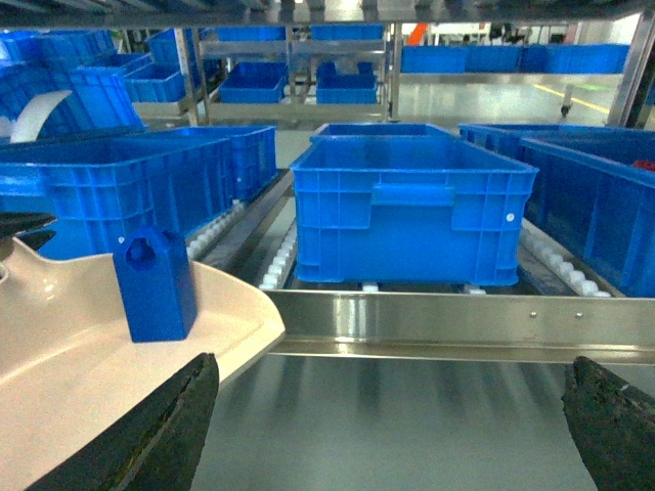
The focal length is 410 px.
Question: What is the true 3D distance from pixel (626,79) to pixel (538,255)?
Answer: 0.700 metres

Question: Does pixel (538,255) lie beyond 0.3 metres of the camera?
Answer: yep

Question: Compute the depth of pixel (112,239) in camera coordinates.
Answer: 0.591 metres

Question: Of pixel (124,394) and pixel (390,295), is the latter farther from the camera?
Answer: yep

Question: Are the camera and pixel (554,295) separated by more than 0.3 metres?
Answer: yep

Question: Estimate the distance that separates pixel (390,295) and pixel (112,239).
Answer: 0.408 metres

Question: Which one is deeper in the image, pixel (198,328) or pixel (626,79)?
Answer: pixel (626,79)

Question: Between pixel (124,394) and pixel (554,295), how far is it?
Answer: 0.523 metres

